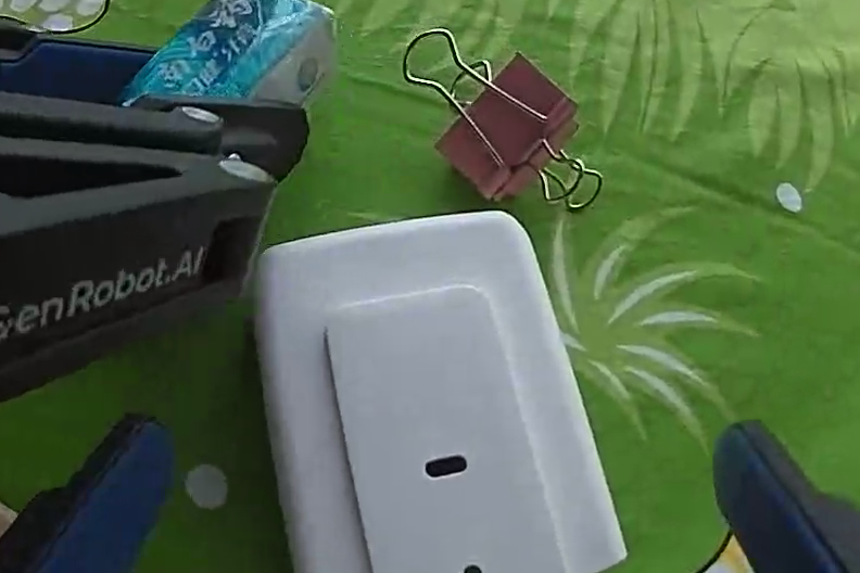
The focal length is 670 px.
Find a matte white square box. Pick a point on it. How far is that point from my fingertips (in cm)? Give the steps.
Where the fingertips would meet: pixel (450, 409), depth ~ 12.9 cm
Matte white square box: pixel (443, 488), depth ~ 11.4 cm
Forward = object depth - fingertip depth = 11.4 - 12.9 = -1.5 cm
Right of the fingertips ~ -0.1 cm
Down from the fingertips ~ 1.1 cm
Distance = sqrt(forward**2 + right**2 + down**2) = sqrt((-1.5)**2 + (-0.1)**2 + 1.1**2) = 1.9 cm
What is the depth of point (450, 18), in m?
0.204
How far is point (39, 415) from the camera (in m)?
0.133
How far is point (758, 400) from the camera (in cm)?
15.5
